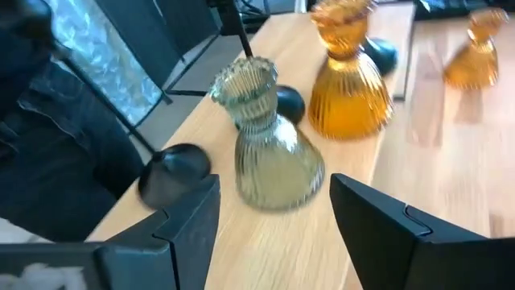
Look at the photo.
If the amber holder at column 348, row 76 were picked up and set down at the pale green-grey holder at column 269, row 145, it would have traveled across the image to the left.
For the pale green-grey holder at column 269, row 145 versus the amber holder at column 348, row 76 in the camera frame, the vertical direction is down.
